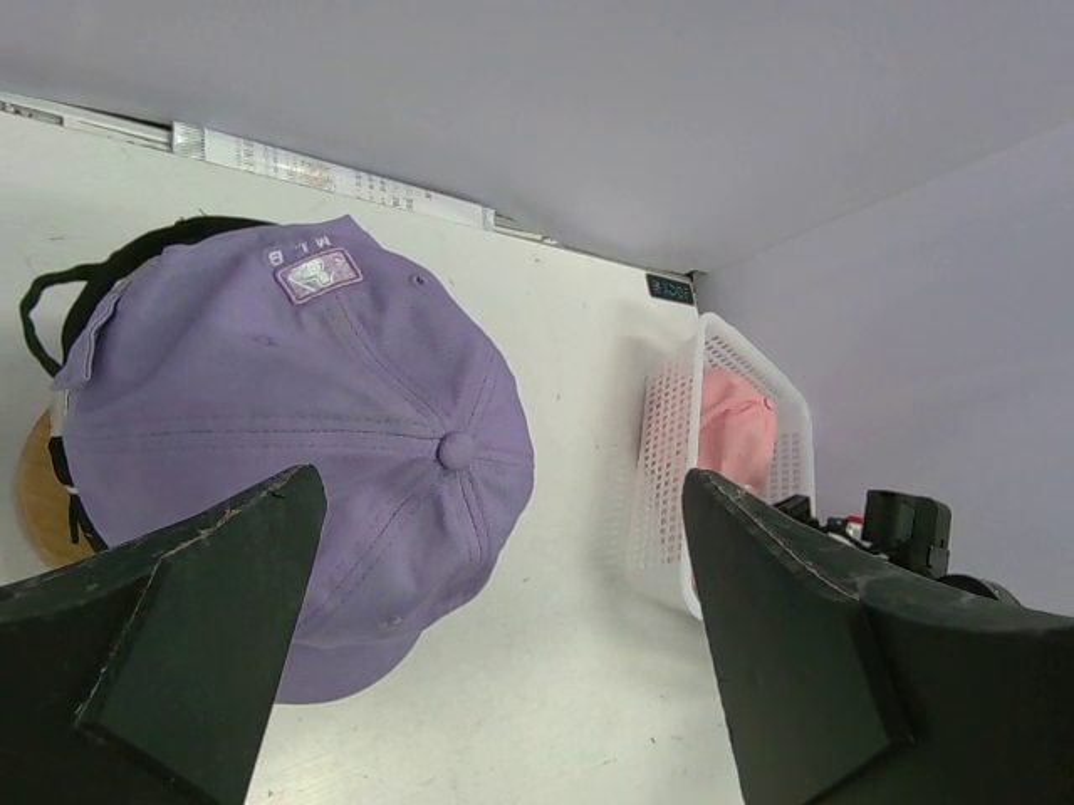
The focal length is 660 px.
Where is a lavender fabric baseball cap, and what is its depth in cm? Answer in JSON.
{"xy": [262, 351], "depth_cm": 22.3}
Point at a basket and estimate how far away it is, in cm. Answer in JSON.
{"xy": [658, 562], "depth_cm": 67.1}
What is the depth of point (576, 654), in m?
0.637
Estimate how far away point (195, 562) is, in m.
0.093
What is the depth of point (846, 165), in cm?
73.4
